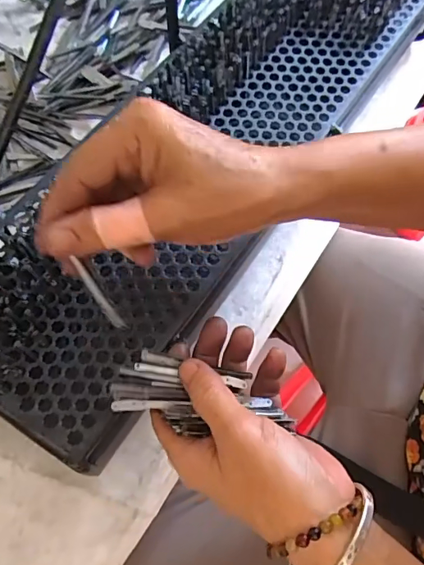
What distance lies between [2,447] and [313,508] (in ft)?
0.73

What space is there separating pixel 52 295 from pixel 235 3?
0.28 m

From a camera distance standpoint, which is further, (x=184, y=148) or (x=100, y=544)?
(x=100, y=544)

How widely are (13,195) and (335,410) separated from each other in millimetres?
329

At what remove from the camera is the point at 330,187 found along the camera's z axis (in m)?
0.25

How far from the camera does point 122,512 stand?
0.998 feet

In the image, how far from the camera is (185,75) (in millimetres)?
371

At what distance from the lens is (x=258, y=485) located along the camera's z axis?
211 mm

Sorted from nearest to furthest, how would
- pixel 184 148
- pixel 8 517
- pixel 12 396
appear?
pixel 184 148, pixel 12 396, pixel 8 517

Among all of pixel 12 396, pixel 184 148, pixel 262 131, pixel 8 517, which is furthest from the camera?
pixel 262 131

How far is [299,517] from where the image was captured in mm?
203

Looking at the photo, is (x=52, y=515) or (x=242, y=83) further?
(x=242, y=83)

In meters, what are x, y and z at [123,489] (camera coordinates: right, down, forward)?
(-0.059, 0.140, 0.312)

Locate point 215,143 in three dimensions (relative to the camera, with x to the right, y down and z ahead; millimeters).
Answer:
(2, -65, 237)

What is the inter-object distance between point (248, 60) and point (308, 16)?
7.6 cm

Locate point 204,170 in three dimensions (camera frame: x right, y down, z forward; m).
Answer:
(-0.003, -0.051, 0.230)

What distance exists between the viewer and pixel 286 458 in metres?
0.22

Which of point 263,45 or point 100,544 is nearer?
point 100,544

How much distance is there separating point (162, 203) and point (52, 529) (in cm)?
22.4

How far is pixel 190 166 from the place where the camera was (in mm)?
230

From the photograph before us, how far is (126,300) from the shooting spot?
30.2 centimetres

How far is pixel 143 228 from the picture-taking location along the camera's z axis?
9.25 inches

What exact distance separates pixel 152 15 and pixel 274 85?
0.18 m
